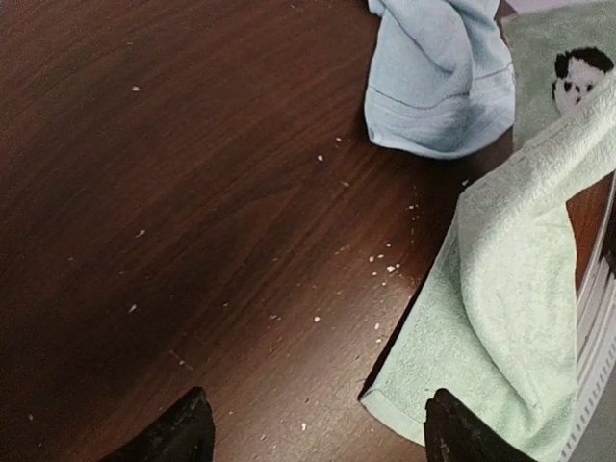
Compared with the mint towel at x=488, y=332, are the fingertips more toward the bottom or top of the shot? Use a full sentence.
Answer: The fingertips are closer to the bottom edge than the mint towel at x=488, y=332.
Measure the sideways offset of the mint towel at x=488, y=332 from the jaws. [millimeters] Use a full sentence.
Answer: The left/right gap between the gripper fingers and the mint towel at x=488, y=332 measures 125 mm right.
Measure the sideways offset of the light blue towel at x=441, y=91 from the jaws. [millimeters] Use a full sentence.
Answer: The left/right gap between the gripper fingers and the light blue towel at x=441, y=91 measures 101 mm right.
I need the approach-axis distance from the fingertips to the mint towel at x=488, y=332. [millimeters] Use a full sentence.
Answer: Depth-wise, along the approach, the mint towel at x=488, y=332 lies in front of the fingers by 101 mm.
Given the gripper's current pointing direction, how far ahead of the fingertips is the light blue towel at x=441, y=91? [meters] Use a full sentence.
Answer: The gripper's remaining advance to be level with the light blue towel at x=441, y=91 is 0.205 m.
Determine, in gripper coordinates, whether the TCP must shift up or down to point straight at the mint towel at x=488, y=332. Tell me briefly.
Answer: It's down.
